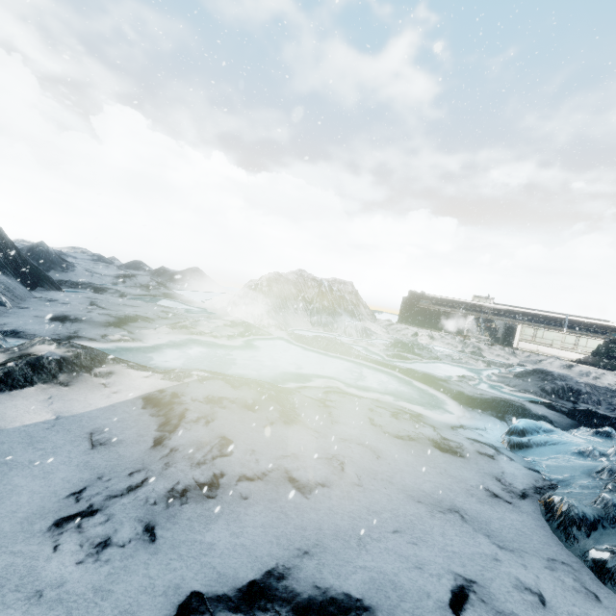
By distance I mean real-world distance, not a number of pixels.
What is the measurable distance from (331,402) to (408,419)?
3.00 metres

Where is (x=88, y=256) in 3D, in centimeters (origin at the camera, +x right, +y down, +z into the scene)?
(-5463, -1279, 7650)

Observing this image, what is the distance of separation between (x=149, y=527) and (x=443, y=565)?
530 cm

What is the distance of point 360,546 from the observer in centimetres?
578

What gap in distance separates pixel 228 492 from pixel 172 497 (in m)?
1.10

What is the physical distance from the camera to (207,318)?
2719 cm

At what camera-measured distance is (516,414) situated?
46.5 feet

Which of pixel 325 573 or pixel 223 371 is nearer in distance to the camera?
pixel 325 573

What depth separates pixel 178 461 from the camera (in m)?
7.08

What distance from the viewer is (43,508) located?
548 centimetres

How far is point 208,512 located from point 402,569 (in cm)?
369

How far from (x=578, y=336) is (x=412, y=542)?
36.8 m

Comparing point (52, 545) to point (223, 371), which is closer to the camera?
point (52, 545)

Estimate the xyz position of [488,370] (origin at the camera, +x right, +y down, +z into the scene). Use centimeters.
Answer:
(1541, 530, 2630)

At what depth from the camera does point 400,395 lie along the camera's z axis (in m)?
16.3

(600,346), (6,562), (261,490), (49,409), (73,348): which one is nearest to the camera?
(6,562)

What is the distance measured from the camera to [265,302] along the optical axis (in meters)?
30.6

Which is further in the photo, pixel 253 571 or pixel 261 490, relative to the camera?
pixel 261 490

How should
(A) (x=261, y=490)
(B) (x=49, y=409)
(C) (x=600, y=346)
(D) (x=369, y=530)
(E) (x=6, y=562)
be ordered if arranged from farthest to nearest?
(C) (x=600, y=346), (B) (x=49, y=409), (A) (x=261, y=490), (D) (x=369, y=530), (E) (x=6, y=562)

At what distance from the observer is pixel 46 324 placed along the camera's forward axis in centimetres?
1656

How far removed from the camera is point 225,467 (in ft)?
23.5

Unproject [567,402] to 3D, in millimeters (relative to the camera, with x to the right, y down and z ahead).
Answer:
(15712, 5743, 18656)

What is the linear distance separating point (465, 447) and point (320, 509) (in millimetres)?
6158
